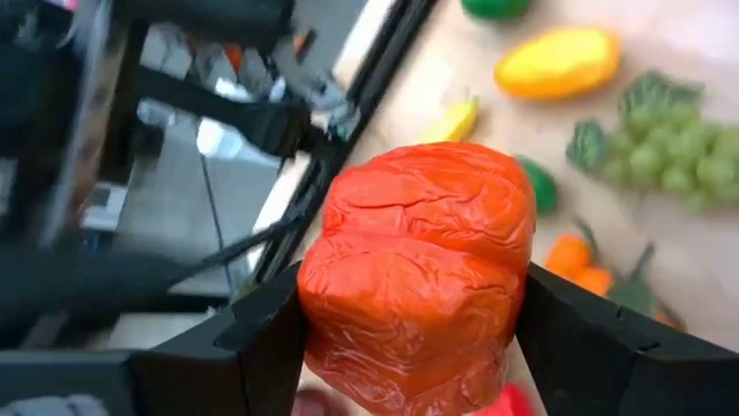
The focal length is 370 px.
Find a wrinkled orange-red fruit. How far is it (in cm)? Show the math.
Pixel: (418, 275)
Edges: (304, 261), (523, 294)
Span in the image = √((523 − 304)² + (294 − 261)²) = 221 px
Real span ≈ 5.1 cm
Distance from the camera = focal length × real span ÷ span in the image = 370 × 5.1 ÷ 221 = 8.5 cm
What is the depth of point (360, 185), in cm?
9.4
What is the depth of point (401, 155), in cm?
10.1
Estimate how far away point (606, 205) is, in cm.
31.3
